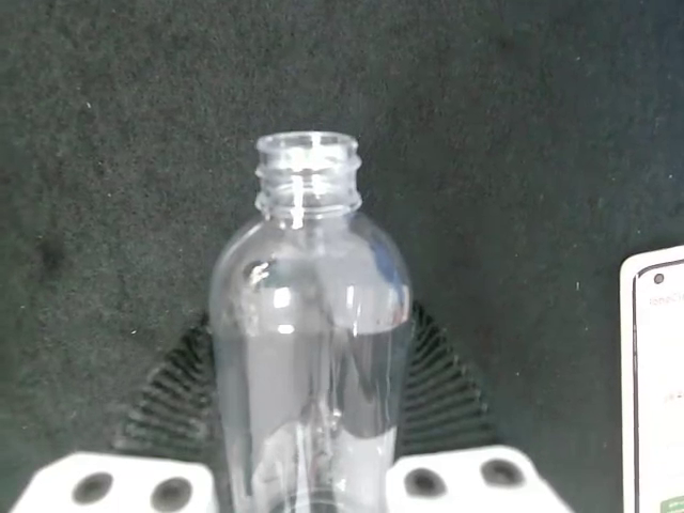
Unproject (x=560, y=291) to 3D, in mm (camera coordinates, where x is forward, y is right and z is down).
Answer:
(201, 93, 16)

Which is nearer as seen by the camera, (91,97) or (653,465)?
(91,97)

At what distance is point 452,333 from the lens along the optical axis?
0.652ft

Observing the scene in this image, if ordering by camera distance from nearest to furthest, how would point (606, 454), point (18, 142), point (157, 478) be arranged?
1. point (157, 478)
2. point (18, 142)
3. point (606, 454)

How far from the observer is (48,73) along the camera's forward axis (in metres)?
0.160

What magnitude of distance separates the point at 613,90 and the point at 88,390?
0.756 feet

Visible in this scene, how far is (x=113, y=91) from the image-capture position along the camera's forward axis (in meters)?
0.164

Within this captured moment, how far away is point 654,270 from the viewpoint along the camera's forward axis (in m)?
0.207

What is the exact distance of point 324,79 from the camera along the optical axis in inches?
6.80

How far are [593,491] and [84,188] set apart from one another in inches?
9.86

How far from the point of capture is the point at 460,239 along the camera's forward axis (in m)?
0.191

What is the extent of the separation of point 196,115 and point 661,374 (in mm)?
224

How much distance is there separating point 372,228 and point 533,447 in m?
0.123

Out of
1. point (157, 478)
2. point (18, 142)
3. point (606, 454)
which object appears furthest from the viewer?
point (606, 454)

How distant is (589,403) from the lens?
0.706ft

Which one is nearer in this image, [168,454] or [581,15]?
[168,454]

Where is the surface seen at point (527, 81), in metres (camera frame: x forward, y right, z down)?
(0.183, 0.072, -0.064)

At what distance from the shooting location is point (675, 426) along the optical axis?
22.4cm

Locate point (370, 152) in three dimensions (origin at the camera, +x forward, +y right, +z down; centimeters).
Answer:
(18.0, 1.3, -3.7)

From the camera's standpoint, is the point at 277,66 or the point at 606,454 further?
the point at 606,454

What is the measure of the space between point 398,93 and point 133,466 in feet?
0.480

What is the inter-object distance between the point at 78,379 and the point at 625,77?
237 mm

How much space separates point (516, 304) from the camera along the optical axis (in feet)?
0.656
